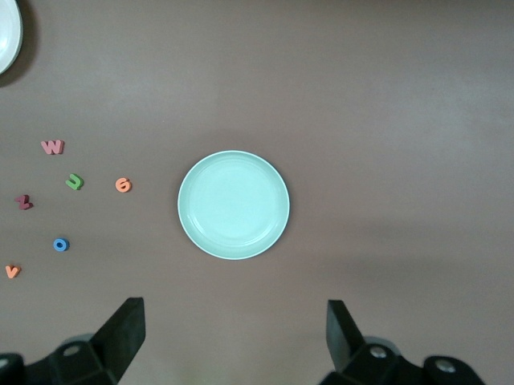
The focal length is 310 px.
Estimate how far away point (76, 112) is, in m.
0.556
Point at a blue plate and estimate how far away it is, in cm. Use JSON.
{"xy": [233, 194], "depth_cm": 56.9}
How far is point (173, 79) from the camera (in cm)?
54.4
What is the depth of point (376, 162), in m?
0.564
